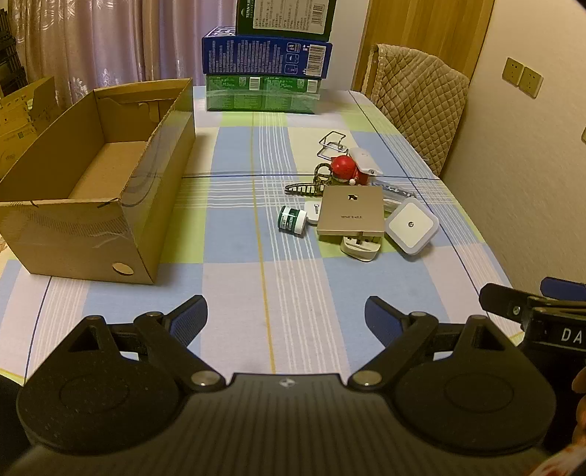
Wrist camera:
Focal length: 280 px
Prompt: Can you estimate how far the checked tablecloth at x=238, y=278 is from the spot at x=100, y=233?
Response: 162 mm

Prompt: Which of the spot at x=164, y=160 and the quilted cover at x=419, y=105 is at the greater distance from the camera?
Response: the quilted cover at x=419, y=105

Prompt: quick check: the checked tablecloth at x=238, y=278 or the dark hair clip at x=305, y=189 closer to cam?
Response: the checked tablecloth

